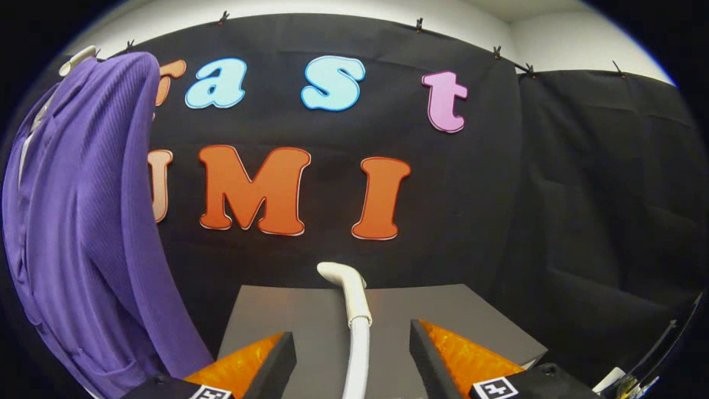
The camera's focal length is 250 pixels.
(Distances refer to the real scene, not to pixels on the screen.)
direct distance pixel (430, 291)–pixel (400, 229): 0.426 meters
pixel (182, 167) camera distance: 0.742 meters
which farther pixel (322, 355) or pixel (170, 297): pixel (322, 355)
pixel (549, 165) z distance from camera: 0.872 meters
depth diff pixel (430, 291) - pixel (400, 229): -0.410 meters
